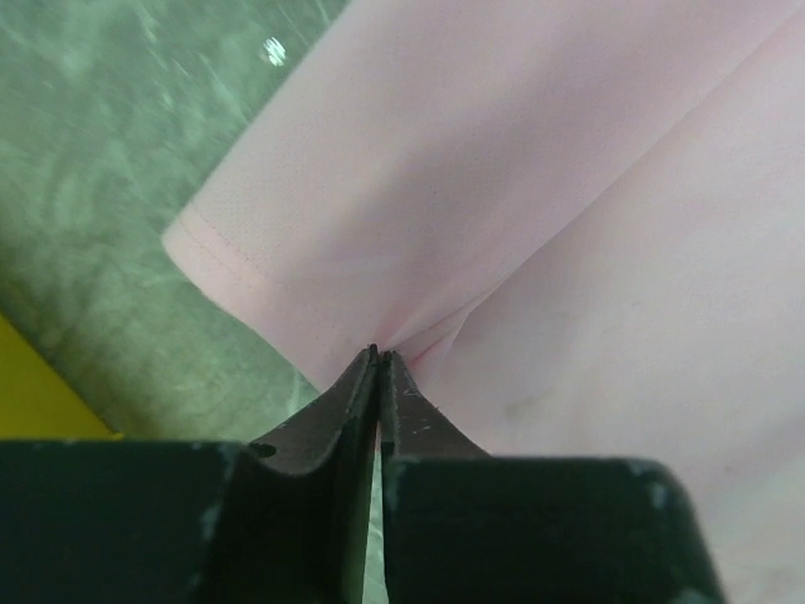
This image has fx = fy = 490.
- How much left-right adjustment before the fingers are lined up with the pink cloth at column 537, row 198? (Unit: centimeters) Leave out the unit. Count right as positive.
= 4.8
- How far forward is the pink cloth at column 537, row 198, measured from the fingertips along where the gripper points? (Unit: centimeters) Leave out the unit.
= 4.3
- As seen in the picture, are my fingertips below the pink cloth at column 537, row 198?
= yes
